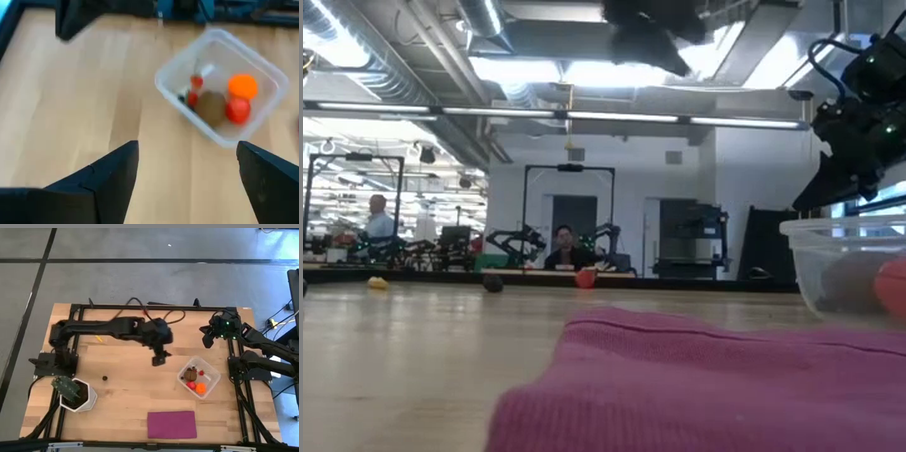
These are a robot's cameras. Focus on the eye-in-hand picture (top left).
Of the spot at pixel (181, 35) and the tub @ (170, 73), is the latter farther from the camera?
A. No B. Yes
A.
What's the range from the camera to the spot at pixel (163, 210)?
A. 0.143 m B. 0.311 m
B.
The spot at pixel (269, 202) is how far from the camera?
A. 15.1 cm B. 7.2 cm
B.
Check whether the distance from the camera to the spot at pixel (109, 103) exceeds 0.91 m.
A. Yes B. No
B.
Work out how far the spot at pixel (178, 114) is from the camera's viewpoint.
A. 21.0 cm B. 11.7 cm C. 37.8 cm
C.
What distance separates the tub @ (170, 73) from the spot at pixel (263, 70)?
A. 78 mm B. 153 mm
B.
